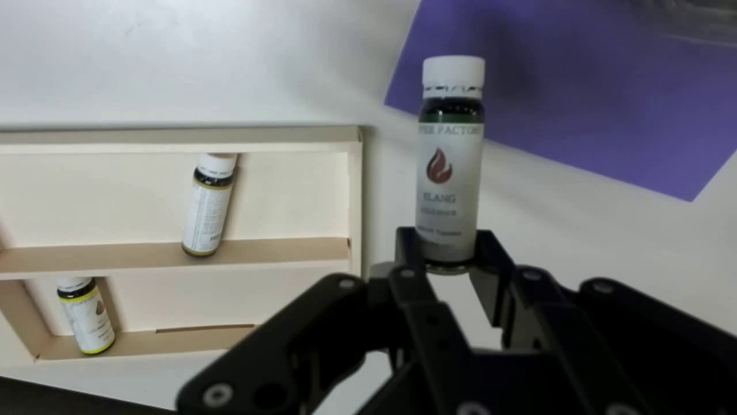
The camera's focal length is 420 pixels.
the small bottle located at (216, 165) span across: 2.2 centimetres
